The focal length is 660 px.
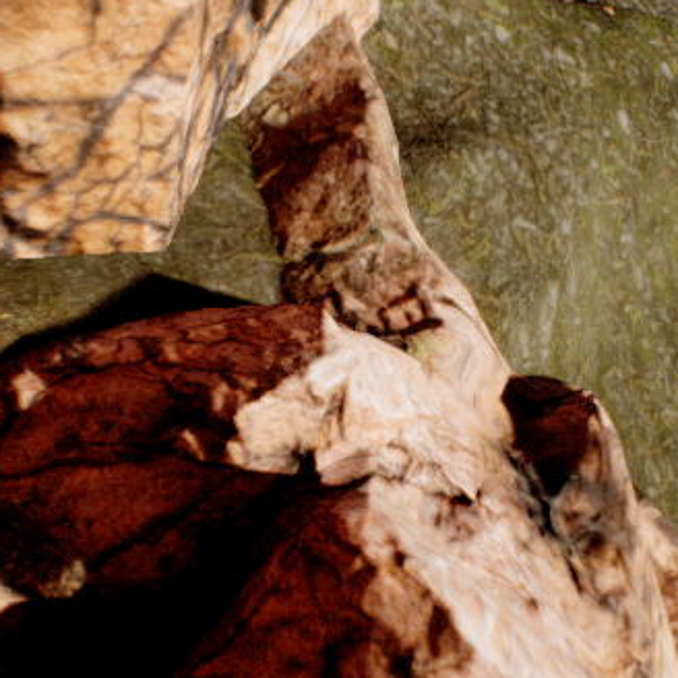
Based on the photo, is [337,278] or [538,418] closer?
[337,278]

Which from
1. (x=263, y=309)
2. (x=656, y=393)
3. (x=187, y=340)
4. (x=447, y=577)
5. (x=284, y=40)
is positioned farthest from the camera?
(x=656, y=393)

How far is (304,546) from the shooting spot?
31.7ft

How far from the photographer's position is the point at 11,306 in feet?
47.7

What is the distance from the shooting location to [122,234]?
54.3 feet

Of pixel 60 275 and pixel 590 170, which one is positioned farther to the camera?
pixel 590 170

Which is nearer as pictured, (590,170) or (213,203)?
(213,203)

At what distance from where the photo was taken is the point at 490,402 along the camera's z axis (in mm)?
19418

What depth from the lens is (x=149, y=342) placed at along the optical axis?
45.9 feet

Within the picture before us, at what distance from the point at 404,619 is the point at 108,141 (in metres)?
10.7

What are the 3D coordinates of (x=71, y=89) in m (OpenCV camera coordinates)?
(-4.50, -4.18, 12.60)

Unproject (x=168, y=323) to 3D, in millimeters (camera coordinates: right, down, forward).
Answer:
(-3620, -232, 15114)

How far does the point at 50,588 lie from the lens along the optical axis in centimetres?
1043

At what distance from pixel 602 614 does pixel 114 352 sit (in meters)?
12.7

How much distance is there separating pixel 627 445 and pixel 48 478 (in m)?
20.3

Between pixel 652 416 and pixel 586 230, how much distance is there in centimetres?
815

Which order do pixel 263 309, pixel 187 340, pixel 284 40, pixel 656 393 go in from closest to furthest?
pixel 187 340
pixel 263 309
pixel 284 40
pixel 656 393

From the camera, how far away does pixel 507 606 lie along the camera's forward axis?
1237cm

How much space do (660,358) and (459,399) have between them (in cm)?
1516

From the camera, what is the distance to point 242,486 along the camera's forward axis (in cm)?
1189

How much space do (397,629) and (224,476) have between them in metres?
4.50

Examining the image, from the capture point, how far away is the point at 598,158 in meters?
27.8

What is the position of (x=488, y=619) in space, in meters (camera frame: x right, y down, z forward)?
(2.22, 4.15, 9.18)
